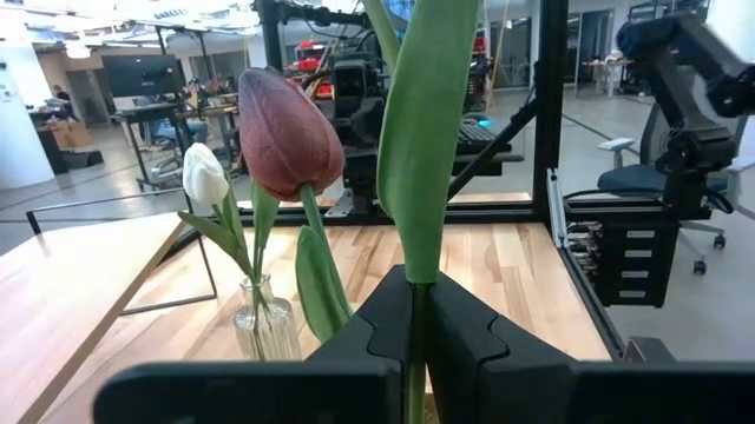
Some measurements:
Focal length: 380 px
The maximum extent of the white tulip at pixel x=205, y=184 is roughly 0.046 metres.
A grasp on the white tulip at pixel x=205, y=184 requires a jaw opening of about 0.029 metres.
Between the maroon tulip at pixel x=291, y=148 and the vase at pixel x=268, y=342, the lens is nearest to the maroon tulip.
